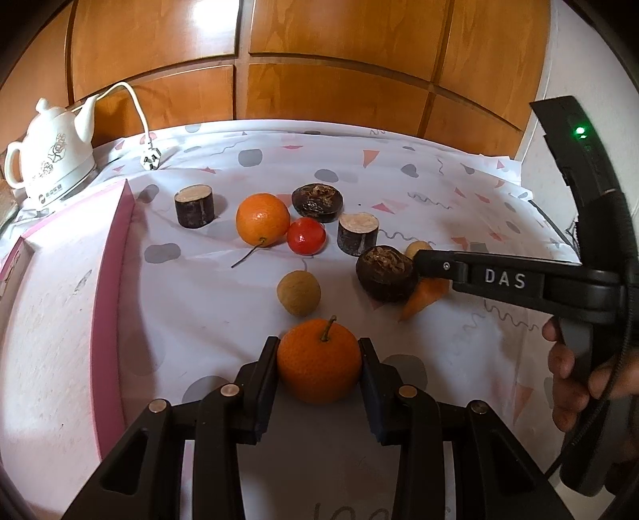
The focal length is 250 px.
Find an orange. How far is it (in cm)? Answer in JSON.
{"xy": [318, 354], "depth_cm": 9.4}
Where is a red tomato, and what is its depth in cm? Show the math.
Location: (307, 235)
Edges: (289, 228), (322, 245)
Apparent size = sqrt((322 - 289)^2 + (245 - 228)^2) = 37 px
True size: about 2.8 cm
Depth = focal length * true size / apparent size = 250 * 2.8 / 37 = 18.9 cm
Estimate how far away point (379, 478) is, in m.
0.084
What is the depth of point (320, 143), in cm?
35.4
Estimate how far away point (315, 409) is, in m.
0.107
